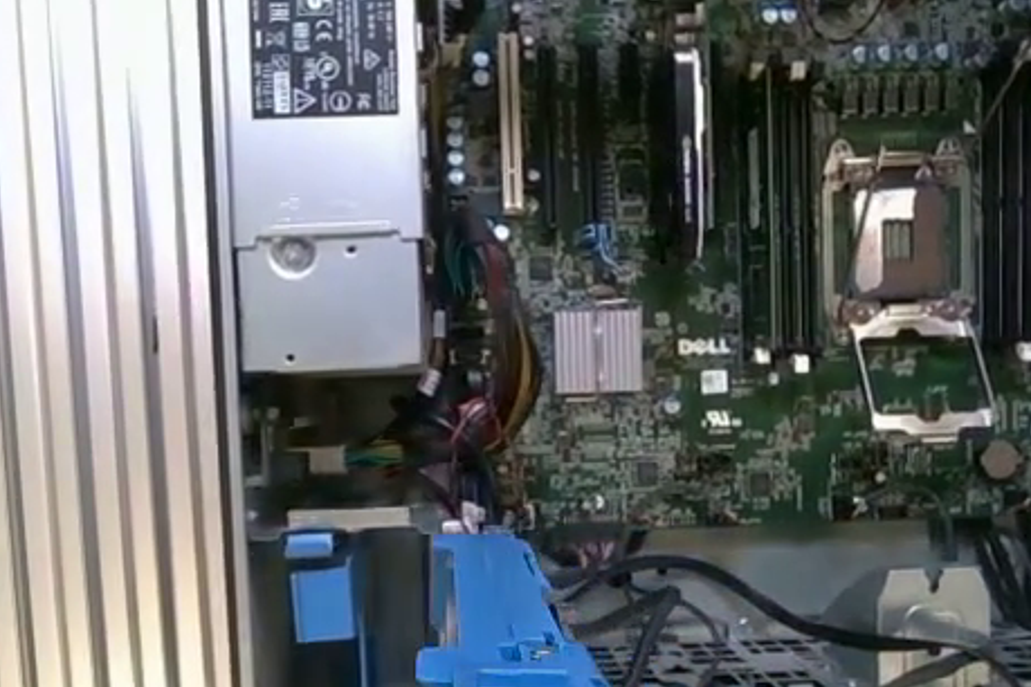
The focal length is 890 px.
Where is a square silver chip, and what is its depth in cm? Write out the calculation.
Location: (596, 337)
Edges: (553, 351), (641, 348)
Apparent size = √((641 − 553)² + (351 − 348)²) = 88 px
True size ≈ 4.4 cm
Distance from the camera = focal length × true size ÷ apparent size = 890 × 4.4 ÷ 88 = 44.5 cm
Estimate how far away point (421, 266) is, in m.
0.318
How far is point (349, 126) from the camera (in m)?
0.307
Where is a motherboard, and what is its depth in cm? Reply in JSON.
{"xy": [771, 180], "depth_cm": 45.0}
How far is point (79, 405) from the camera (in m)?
0.490
